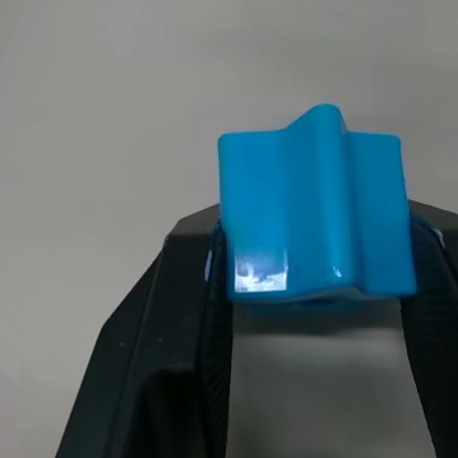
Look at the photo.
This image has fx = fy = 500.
Give me the width of the blue star-shaped block, please. I'd estimate 31 millimetres.
